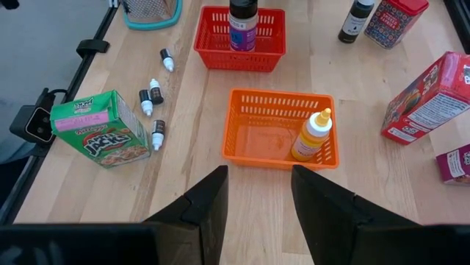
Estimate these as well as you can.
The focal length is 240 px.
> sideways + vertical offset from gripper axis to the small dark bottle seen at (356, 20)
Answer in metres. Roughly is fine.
It's 0.21m right and 0.10m up in the gripper's frame.
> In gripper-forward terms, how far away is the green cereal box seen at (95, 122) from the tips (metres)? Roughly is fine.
The green cereal box seen at (95, 122): 0.15m.
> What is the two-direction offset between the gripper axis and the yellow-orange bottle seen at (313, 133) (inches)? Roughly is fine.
It's 3in right and 2in down.
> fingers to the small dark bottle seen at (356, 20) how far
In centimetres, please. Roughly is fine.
Around 44cm, I'd say.
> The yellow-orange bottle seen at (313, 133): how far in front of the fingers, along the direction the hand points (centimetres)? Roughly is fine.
About 17cm, forward only.
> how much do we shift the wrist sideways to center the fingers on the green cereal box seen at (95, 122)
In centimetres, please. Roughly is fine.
Estimate: 17cm left.
